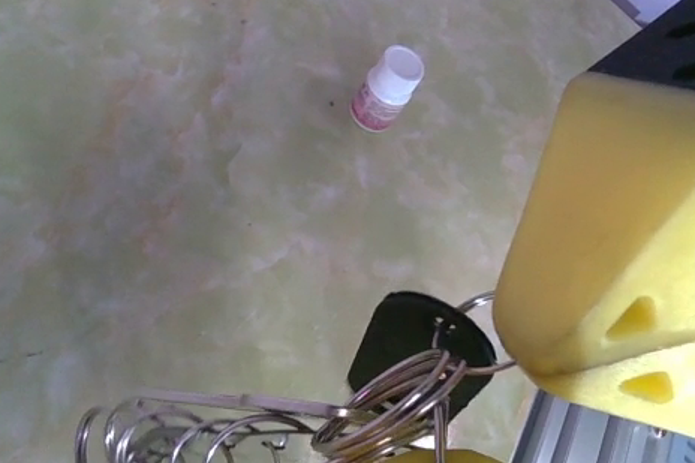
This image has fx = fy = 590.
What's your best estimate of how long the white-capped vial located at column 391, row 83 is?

around 56 millimeters

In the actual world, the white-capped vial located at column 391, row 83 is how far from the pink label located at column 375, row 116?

around 30 millimeters

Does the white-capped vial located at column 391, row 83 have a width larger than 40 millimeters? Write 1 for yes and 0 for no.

0

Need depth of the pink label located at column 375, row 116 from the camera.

around 357 millimeters

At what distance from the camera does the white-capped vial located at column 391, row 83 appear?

around 333 millimeters

